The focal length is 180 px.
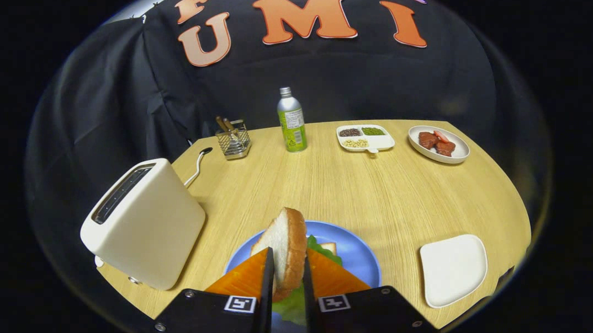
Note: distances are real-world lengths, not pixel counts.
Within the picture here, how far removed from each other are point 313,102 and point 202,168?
0.530m

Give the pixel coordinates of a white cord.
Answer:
(197, 165)

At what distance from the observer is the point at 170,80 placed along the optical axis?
0.716 metres

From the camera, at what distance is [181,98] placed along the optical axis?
816 millimetres

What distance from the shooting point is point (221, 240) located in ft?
0.933

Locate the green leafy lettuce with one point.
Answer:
(324, 250)

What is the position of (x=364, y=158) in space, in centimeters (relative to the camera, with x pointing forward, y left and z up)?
(45.0, -17.7, 2.6)

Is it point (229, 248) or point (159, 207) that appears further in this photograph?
point (229, 248)

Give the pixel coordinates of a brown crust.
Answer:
[295, 246]

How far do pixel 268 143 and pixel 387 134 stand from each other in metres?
0.396

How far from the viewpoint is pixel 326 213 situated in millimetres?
312

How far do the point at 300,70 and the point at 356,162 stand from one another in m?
0.498

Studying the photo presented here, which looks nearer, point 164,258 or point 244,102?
point 164,258

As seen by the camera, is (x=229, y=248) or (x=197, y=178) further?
(x=197, y=178)

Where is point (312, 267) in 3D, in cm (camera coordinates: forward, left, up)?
(10.1, -1.2, -7.5)

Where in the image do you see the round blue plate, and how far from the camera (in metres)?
[357,250], 0.219 metres

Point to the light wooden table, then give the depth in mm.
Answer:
[371,197], 327 mm

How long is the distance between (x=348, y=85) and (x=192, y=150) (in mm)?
708

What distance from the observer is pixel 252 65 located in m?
0.650

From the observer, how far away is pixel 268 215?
32.7cm

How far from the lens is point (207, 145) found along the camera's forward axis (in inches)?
27.02

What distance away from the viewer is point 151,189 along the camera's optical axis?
0.618 feet
